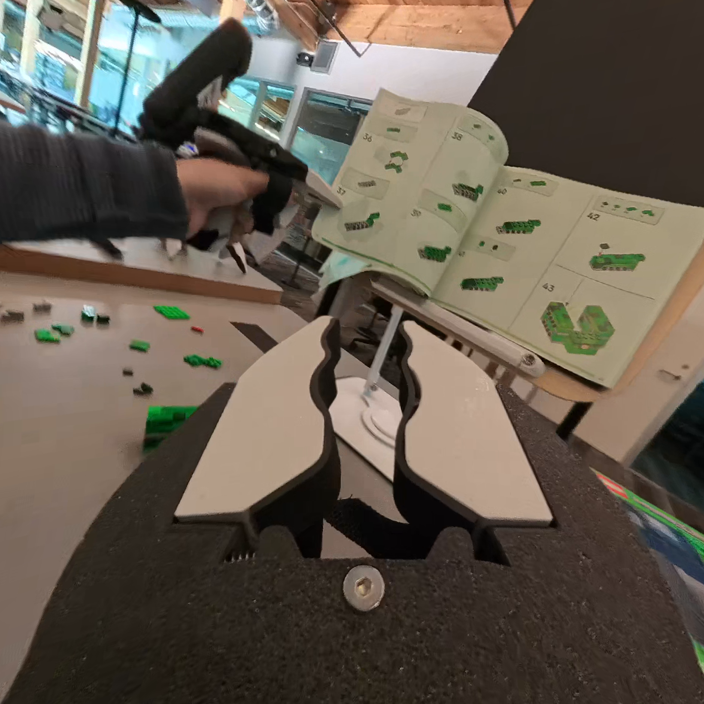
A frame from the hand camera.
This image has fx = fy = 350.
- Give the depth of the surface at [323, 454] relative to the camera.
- The surface at [323, 454] sits about 7.4 cm away.
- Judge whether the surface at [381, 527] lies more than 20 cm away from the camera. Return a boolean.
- true
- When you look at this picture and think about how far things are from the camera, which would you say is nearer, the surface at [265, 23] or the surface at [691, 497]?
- I'd say the surface at [691, 497].
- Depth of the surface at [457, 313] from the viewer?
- It's about 34.7 cm away.
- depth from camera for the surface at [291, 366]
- Approximately 10.1 cm.
